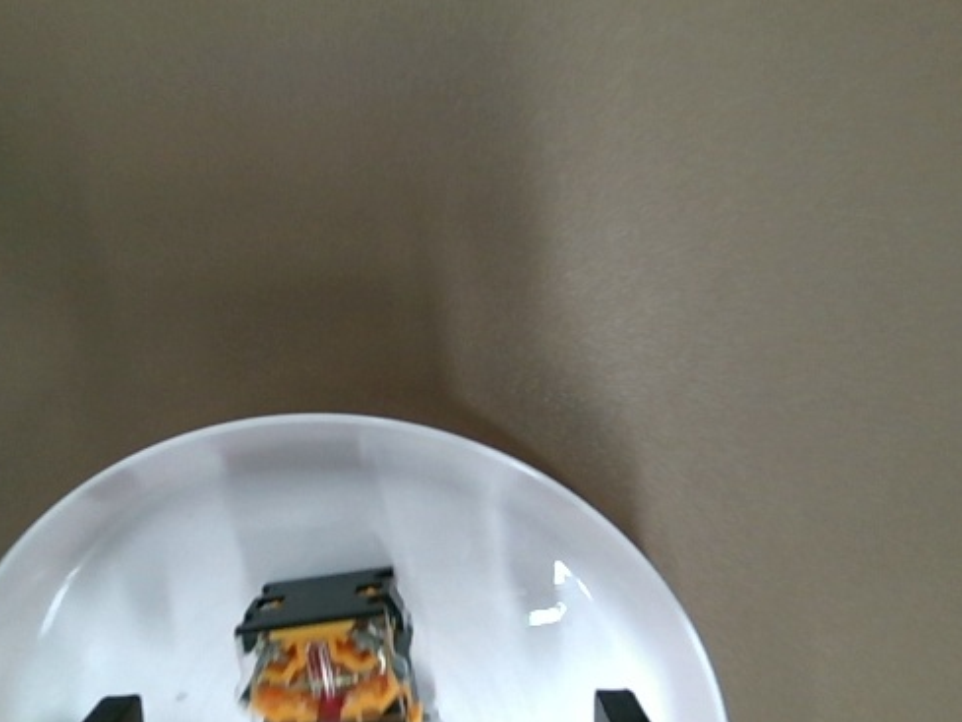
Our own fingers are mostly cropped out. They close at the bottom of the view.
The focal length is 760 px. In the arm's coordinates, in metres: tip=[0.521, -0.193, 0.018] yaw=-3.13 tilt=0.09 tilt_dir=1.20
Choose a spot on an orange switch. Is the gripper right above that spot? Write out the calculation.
Orange switch: at (331, 677)
Spot straight below the gripper: (369, 705)
Error right in the picture ≈ -0.008 m
Error up in the picture ≈ 0.009 m
Picture right, in the arm's axes = (cos(yaw), sin(yaw)) = (cos(-3.13), sin(-3.13)) = (-1.000, -0.012)
Picture up, in the arm's axes = (-sin(yaw), cos(yaw)) = (0.012, -1.000)
Move = error right × picture right + error up × picture up = -0.008 × (-1.000, -0.012) + 0.009 × (0.012, -1.000) = (0.008, -0.009) m
New position = tip + move = (0.521, -0.193) + (0.008, -0.009) = (0.529, -0.202) m
Distance to move = √(0.008² + (-0.009)²) = 0.012 m
Lined up (within 0.02 m)? 0.012 < 0.02, so yes
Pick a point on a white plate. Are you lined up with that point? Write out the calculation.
White plate: at (142, 543)
Spot straight below the gripper: (369, 705)
Error right in the picture ≈ -0.055 m
Error up in the picture ≈ 0.030 m
Picture right, in the arm's axes = (cos(yaw), sin(yaw)) = (cos(-3.13), sin(-3.13)) = (-1.000, -0.012)
Picture up, in the arm's axes = (-sin(yaw), cos(yaw)) = (0.012, -1.000)
Move = error right × picture right + error up × picture up = -0.055 × (-1.000, -0.012) + 0.030 × (0.012, -1.000) = (0.055, -0.029) m
New position = tip + move = (0.521, -0.193) + (0.055, -0.029) = (0.576, -0.222) m
Distance to move = √(0.055² + (-0.029)²) = 0.062 m
Lined up (within 0.02 m)? 0.062 ≥ 0.02, so no
